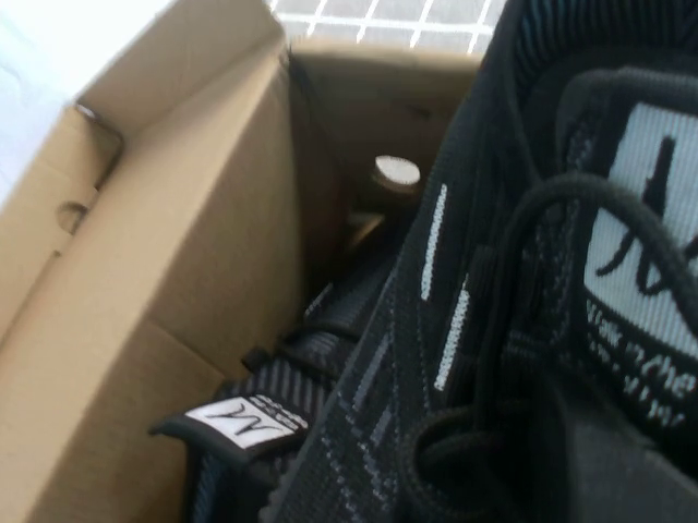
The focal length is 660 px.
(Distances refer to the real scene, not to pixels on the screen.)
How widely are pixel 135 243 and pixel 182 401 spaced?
74mm

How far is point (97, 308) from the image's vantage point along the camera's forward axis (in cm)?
27.9

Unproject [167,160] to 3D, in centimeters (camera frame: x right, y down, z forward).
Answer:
(-8.5, -5.5, 31.8)

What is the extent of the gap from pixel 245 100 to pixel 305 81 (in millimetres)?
31

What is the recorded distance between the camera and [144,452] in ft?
0.823

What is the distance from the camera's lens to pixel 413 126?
0.964 feet

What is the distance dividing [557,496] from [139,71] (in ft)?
1.052

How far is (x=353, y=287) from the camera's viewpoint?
0.307 metres

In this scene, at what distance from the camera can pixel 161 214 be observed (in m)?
0.283

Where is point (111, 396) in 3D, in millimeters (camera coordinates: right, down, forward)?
(-83, 43, 238)

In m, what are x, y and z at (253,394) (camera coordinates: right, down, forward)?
(-0.034, 0.044, 0.245)

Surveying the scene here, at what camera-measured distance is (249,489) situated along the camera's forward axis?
0.677ft

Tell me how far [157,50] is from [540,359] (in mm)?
267

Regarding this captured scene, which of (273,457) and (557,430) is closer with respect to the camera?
(557,430)

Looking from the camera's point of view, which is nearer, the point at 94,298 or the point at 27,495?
the point at 27,495

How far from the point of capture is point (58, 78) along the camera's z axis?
0.413 meters

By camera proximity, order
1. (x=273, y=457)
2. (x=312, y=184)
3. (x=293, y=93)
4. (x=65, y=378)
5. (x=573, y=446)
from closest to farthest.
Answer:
(x=573, y=446) → (x=273, y=457) → (x=65, y=378) → (x=293, y=93) → (x=312, y=184)

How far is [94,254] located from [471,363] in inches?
10.02

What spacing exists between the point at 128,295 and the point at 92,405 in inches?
1.83

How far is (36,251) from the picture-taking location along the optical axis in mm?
373

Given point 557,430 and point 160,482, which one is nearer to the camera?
point 557,430

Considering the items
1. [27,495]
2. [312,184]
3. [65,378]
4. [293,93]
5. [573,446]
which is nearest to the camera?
[573,446]

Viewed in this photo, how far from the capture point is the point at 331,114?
30.8 centimetres
